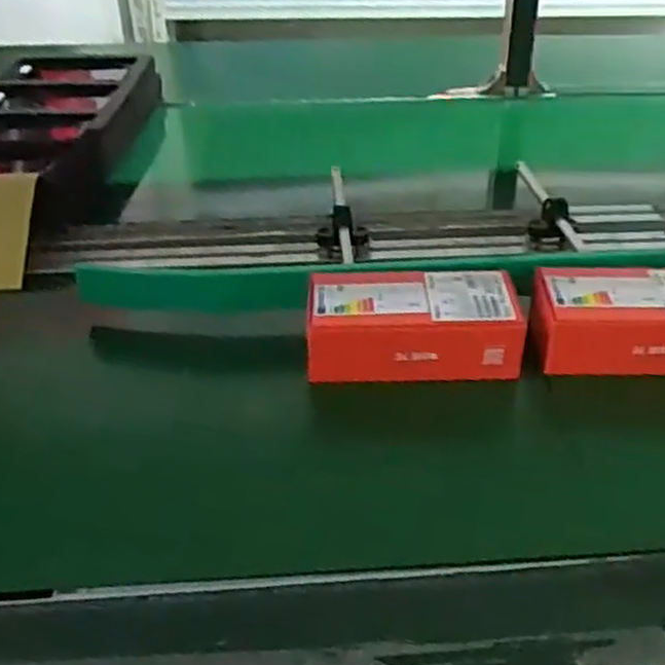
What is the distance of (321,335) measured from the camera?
642 mm

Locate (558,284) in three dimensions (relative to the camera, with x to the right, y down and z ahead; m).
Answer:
(0.199, -0.042, 0.677)

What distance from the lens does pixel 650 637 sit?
445 mm

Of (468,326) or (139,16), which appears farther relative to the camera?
(139,16)

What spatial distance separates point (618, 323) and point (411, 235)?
27.7 centimetres

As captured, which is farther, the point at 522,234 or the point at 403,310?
the point at 522,234

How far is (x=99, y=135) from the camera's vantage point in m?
1.015

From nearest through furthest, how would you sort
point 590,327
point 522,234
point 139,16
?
1. point 590,327
2. point 522,234
3. point 139,16

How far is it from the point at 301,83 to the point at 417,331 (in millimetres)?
1671

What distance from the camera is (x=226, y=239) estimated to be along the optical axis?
33.56 inches

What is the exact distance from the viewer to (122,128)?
1.090 meters

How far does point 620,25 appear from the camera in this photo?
7.647ft

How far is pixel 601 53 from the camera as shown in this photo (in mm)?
2430

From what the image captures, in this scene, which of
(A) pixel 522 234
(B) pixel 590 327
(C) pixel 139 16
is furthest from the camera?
(C) pixel 139 16

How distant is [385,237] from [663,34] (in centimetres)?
208.1

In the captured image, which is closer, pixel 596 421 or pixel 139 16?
pixel 596 421

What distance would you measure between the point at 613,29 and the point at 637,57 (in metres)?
0.158

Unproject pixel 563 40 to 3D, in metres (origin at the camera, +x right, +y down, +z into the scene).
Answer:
(0.703, -0.883, 2.354)

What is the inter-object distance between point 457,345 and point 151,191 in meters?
1.697

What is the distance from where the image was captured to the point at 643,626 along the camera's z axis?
0.453m

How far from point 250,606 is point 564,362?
1.091 feet

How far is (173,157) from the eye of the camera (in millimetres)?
2189

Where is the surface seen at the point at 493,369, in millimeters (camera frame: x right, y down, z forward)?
(137, 31, 652)
